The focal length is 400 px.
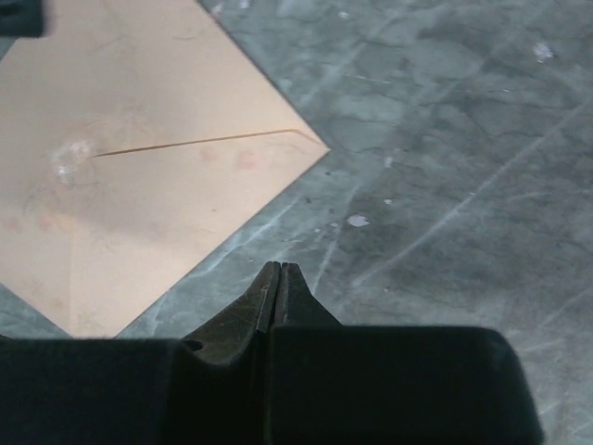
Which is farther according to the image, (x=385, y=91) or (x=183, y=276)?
(x=183, y=276)

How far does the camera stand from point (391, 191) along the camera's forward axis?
17.2 centimetres

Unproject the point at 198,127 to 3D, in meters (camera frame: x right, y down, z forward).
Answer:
(-0.040, -0.039, 0.163)

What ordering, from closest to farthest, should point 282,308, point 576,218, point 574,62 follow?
point 282,308
point 574,62
point 576,218

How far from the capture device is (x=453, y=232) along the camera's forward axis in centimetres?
17.8

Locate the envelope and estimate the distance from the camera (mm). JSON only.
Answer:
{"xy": [111, 185], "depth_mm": 174}

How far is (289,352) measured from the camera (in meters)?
0.033

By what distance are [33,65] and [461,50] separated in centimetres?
16.6

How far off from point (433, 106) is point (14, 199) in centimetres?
18.5

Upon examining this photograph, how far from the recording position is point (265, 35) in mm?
150

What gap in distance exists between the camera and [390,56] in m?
0.151

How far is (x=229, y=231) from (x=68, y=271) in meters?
0.083

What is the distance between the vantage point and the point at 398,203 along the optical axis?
0.570ft

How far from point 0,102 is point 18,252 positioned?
0.228 feet

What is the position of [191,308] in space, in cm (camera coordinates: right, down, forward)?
(-5.2, 4.2, 19.8)

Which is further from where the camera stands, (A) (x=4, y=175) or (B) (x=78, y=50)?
(A) (x=4, y=175)

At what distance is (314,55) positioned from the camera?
0.152m

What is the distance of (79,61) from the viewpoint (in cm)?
15.6
